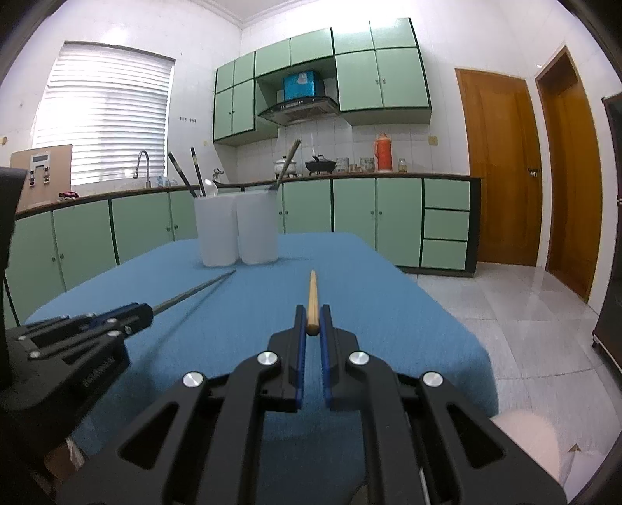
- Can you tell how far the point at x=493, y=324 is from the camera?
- Estimated at 3.1 feet.
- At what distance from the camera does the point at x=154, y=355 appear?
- Around 0.5 feet.
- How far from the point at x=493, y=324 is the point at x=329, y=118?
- That's roughly 7.7 feet.
